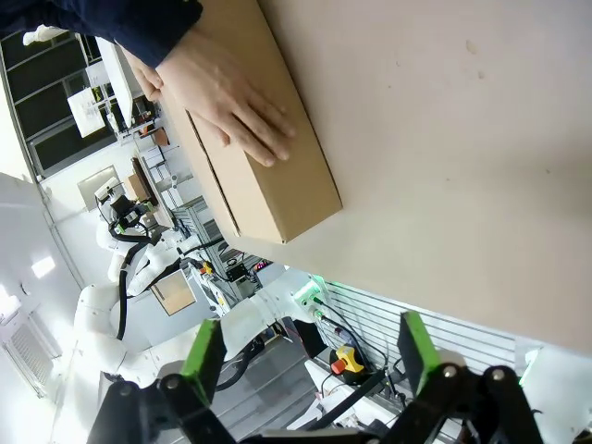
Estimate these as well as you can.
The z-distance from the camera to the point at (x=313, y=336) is 2.301 metres.
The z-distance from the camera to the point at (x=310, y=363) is 1.150 metres.
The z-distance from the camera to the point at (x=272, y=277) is 2.616 metres.
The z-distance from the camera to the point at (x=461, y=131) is 0.248 metres.
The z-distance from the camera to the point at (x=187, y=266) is 3.004 metres.
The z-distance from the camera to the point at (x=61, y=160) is 4.648 metres.
